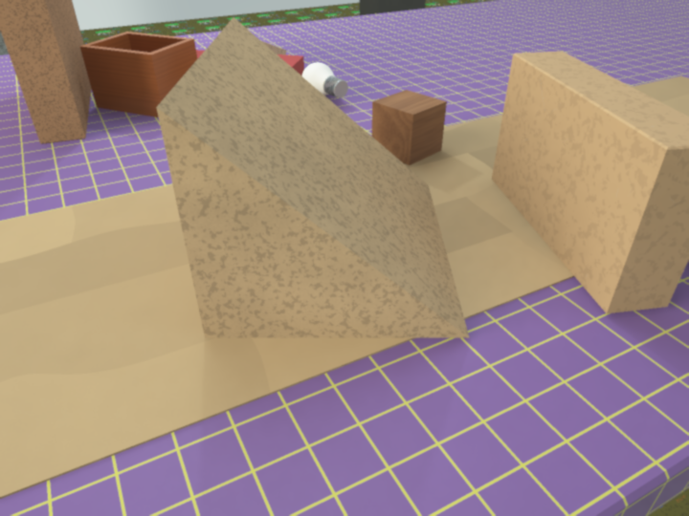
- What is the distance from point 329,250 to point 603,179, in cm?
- About 13 cm.
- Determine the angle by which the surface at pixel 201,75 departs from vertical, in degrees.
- About 48 degrees.
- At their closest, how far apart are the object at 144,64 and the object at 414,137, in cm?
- About 19 cm.
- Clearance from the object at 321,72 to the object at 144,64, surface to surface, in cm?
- About 10 cm.
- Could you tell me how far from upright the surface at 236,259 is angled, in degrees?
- About 0 degrees.
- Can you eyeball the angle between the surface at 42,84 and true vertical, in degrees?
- About 0 degrees.
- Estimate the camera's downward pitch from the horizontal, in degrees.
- About 35 degrees.
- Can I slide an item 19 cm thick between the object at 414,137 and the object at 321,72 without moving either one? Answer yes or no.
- No.
